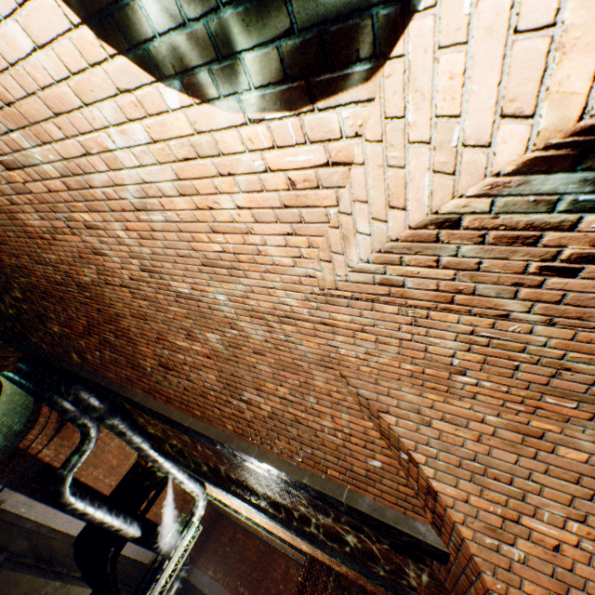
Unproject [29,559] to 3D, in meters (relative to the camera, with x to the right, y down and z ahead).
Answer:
(-9.02, 8.80, 10.01)

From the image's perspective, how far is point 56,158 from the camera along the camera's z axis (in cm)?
202

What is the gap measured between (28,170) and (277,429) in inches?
133

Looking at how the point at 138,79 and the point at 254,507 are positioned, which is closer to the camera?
the point at 138,79

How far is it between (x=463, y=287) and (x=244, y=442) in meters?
3.68

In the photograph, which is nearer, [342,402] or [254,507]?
[342,402]

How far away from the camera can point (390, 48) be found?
86 cm

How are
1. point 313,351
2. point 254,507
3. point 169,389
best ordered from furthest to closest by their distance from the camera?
point 254,507, point 169,389, point 313,351

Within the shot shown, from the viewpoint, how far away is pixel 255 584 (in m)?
18.1

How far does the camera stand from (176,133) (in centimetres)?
143

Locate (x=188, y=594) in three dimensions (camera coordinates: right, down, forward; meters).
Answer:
(-6.62, 17.99, 18.02)

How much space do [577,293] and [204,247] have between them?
81.2 inches

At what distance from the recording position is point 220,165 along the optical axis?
1.49 m

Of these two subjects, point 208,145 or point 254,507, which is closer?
point 208,145

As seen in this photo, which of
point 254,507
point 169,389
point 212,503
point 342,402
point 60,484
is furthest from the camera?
point 212,503

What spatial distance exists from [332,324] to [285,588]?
2313 cm

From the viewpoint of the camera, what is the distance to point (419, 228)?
1144mm

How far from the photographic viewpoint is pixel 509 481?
205 cm

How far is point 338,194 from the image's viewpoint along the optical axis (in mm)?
1343

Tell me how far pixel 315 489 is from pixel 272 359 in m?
1.84

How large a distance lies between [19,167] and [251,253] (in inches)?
80.5

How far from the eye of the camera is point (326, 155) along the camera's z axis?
1217 millimetres

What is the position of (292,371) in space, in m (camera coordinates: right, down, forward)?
(-0.05, 0.70, 2.81)
